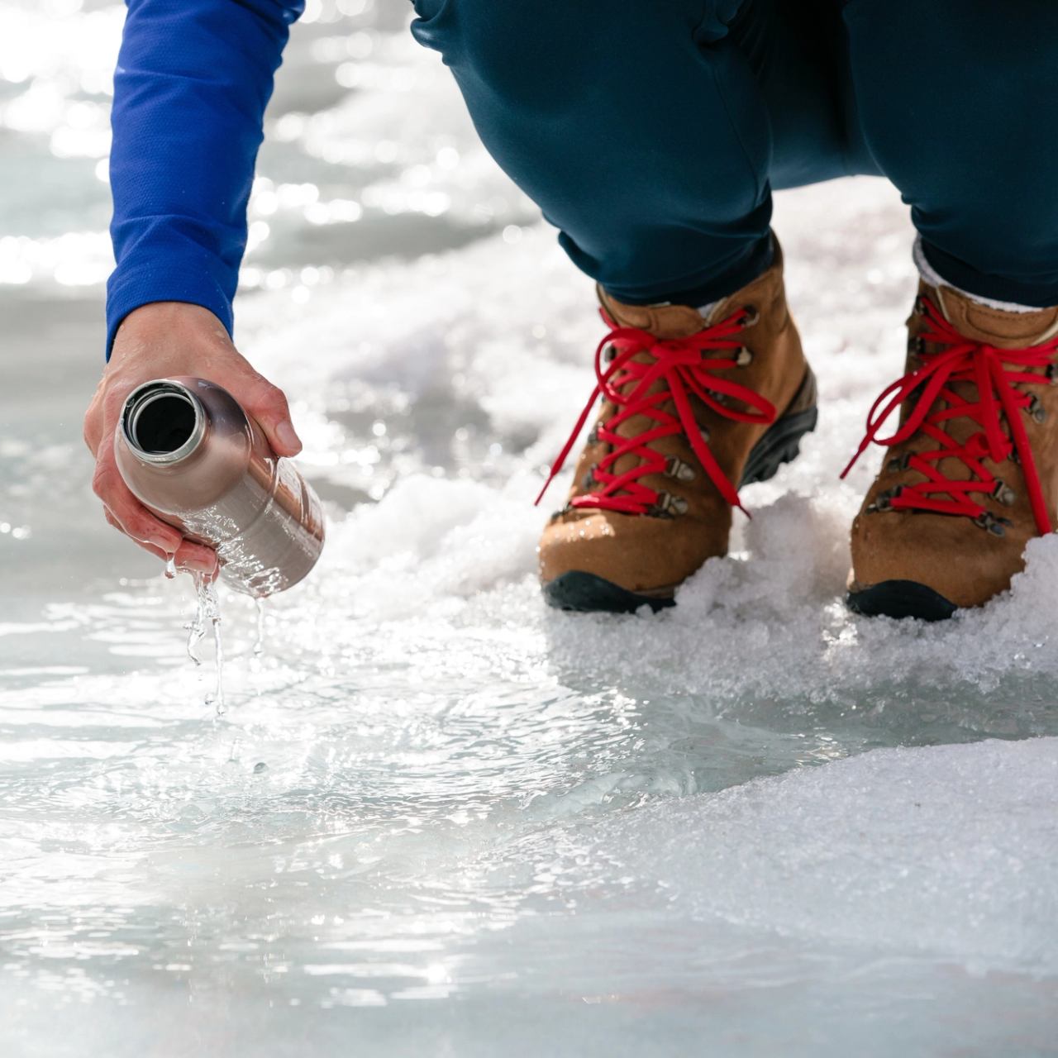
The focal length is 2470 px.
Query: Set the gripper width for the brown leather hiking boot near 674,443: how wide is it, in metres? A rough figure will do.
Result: 0.1 metres
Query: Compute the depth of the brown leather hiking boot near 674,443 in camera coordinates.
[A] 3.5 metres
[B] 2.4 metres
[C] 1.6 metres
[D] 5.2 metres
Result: C
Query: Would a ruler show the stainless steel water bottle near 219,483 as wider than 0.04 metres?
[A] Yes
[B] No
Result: A
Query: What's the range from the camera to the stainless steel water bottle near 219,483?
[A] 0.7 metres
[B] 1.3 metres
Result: B
